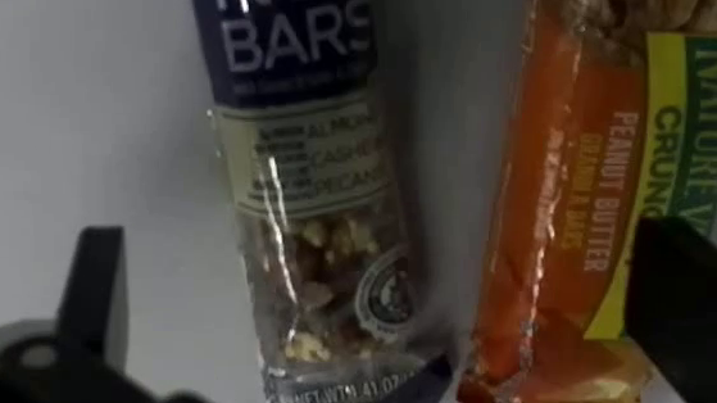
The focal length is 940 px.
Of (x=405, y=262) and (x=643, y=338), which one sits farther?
(x=405, y=262)

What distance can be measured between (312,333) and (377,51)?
6.2cm

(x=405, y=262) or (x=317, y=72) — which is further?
(x=405, y=262)

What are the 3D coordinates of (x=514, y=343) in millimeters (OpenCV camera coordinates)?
(33, 31, 215)

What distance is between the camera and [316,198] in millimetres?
192

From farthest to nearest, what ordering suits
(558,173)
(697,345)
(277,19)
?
(558,173), (277,19), (697,345)

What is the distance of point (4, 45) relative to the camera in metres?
0.18

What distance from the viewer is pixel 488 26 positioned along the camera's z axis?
208 mm

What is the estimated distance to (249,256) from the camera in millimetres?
204

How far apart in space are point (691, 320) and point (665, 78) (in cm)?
6.2

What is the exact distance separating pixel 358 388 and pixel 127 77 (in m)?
0.09

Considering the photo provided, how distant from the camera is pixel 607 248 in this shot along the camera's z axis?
8.10 inches

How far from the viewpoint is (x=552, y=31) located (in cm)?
19.4

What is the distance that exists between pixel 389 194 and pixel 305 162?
0.070ft

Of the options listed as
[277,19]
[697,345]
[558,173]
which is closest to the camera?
[697,345]

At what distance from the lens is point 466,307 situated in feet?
0.76

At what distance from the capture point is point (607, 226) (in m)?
0.20

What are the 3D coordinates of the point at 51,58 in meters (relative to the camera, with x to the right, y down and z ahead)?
(-0.063, -0.030, 0.186)

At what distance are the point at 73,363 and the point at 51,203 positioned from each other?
99 millimetres

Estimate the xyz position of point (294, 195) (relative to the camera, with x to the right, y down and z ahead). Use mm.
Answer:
(-13, -1, 191)

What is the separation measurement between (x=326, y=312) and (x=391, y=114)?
4.6 centimetres

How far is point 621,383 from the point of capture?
0.729ft
